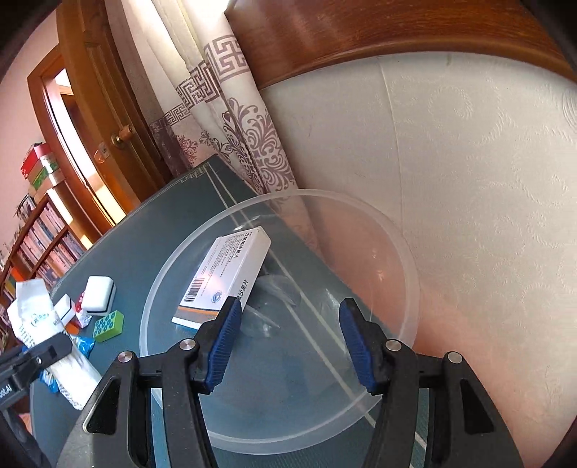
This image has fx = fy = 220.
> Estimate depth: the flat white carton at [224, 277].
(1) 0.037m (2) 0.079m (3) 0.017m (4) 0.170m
4
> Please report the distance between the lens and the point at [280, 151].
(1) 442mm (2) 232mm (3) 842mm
2
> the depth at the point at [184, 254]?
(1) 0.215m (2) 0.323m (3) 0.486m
1
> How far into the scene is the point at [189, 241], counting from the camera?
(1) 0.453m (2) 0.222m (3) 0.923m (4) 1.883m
2
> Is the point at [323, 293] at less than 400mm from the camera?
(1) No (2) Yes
2
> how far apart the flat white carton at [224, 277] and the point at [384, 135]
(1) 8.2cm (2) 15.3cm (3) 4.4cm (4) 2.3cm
2
